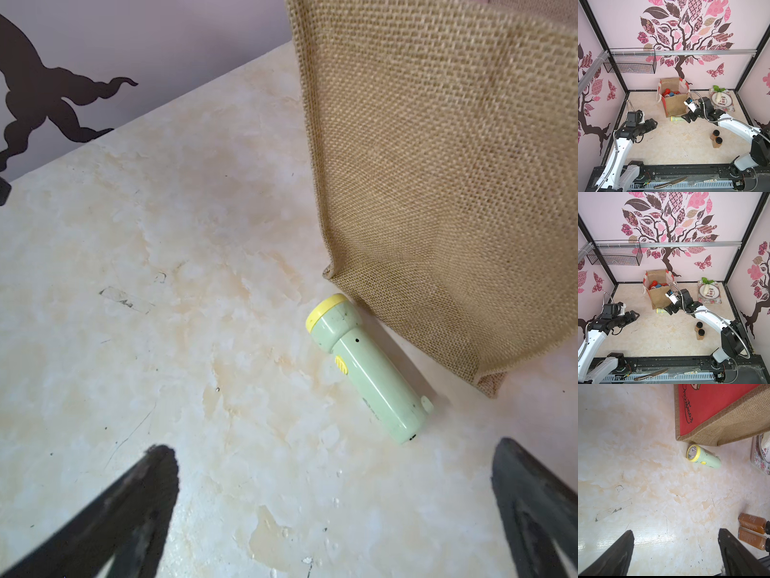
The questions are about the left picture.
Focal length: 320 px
Aiming the tool tip at the bag at (x=509, y=175) without moving forward requires 7.4 cm right and 6.3 cm up.
The green flashlight at (x=367, y=368) appears at a camera distance of 26.0 cm.
The lateral offset of the green flashlight at (x=367, y=368) from the gripper fingertips is 2.4 cm right.
In the pointing direction, the distance still to close between the jaws and the bag at (x=509, y=175) is 8.0 cm.
